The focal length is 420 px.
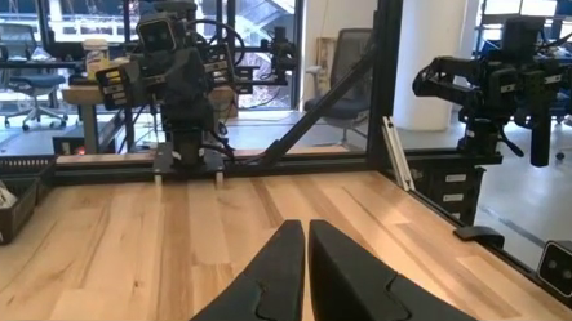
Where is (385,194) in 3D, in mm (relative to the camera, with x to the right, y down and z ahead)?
(169, 57, 721)

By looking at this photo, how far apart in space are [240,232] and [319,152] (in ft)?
1.161

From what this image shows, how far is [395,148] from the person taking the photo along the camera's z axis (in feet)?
2.558

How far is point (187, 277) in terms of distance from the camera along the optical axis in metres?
0.457

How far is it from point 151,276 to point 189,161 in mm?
320

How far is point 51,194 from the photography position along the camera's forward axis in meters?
0.672

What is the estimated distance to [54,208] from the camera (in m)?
0.621

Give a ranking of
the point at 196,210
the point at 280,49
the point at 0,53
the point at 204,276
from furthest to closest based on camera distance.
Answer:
the point at 0,53 > the point at 280,49 > the point at 196,210 > the point at 204,276

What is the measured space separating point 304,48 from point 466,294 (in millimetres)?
4181

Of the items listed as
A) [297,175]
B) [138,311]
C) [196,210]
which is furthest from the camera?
[297,175]

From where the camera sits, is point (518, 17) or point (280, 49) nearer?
point (518, 17)

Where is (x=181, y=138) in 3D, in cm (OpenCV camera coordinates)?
(-18.5, -3.9, 73.4)

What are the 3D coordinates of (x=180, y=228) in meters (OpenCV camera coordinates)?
(-0.145, 0.094, 0.568)

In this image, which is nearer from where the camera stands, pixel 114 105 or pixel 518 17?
pixel 114 105

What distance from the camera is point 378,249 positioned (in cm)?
53.3

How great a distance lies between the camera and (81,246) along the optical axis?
1.679 ft

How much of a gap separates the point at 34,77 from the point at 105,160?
3.690 metres

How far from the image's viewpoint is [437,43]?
4415 mm

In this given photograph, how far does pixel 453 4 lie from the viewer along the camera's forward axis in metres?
4.311

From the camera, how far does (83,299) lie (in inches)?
16.14

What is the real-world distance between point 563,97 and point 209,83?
643mm

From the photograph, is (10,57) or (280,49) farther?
(10,57)

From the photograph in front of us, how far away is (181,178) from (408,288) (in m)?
0.713
